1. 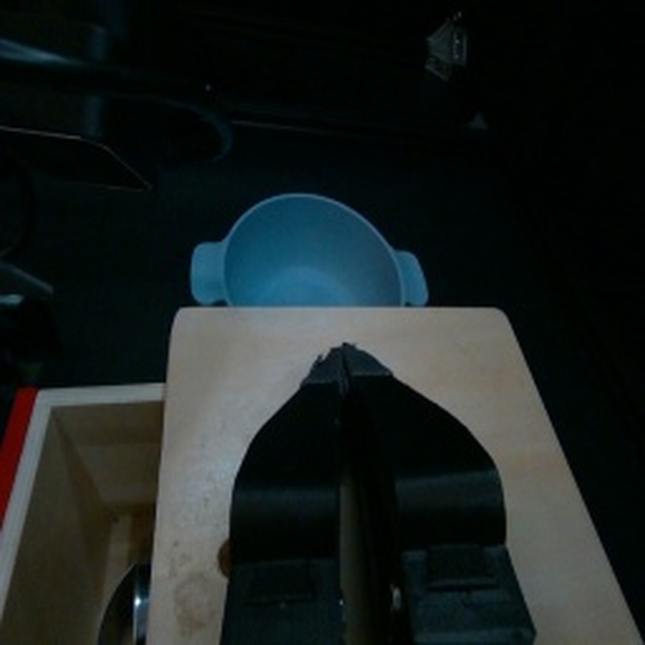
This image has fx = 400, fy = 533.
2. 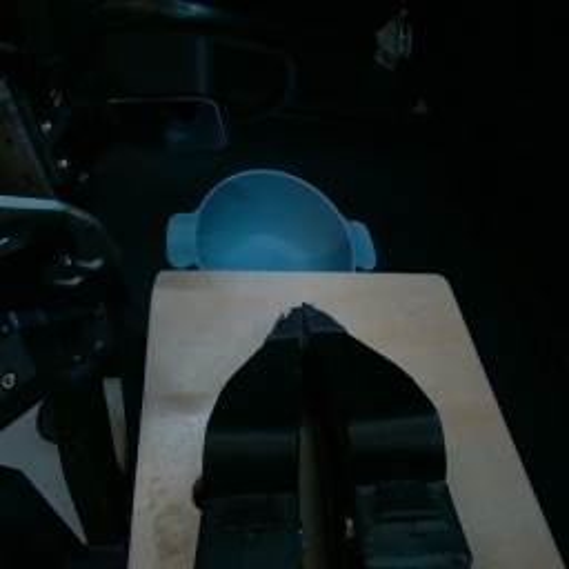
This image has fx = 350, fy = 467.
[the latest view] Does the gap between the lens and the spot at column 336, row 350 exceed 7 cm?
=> Yes
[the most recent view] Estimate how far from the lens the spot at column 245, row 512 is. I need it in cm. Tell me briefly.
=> 7.0 cm or so.
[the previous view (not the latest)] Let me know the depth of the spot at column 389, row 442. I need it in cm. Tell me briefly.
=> The spot at column 389, row 442 sits about 8.5 cm away.
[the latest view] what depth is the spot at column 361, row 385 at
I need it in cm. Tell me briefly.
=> Roughly 8.5 cm from the viewpoint.
